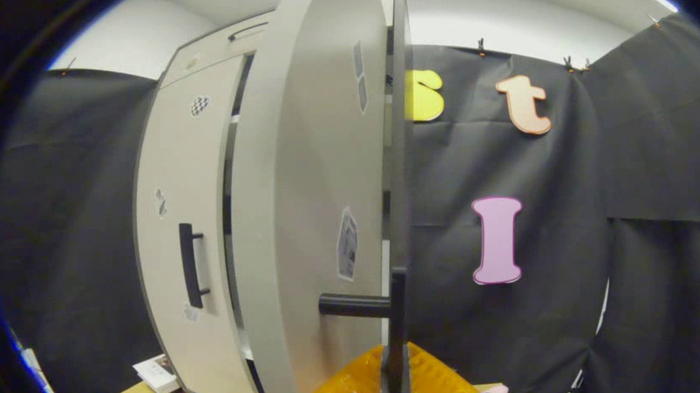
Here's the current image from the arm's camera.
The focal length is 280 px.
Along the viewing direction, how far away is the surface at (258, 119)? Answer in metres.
Around 0.110 m

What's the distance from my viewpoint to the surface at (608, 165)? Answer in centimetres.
Around 62.4 cm

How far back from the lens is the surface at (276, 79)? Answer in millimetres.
Around 110 mm

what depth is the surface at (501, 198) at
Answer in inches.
Around 29.5 in

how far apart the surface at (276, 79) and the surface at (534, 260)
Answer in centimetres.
Around 90.8 cm

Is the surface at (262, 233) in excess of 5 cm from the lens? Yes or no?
Yes

